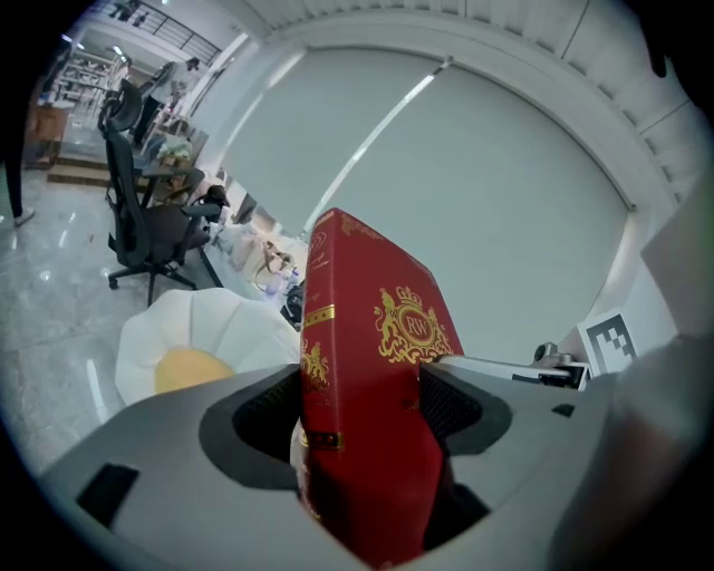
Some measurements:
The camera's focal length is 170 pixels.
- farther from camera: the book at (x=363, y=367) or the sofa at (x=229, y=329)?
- The sofa is further.
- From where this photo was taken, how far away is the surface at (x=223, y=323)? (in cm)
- Close to 69.1 centimeters.
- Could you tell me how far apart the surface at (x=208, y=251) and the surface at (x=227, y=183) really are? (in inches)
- 31.3 inches
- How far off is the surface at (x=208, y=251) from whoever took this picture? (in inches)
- It's roughly 46.8 inches from the lens.
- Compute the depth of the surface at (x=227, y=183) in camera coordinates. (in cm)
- 136.2 centimeters from the camera.
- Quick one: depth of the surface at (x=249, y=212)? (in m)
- Maybe 1.370 meters.
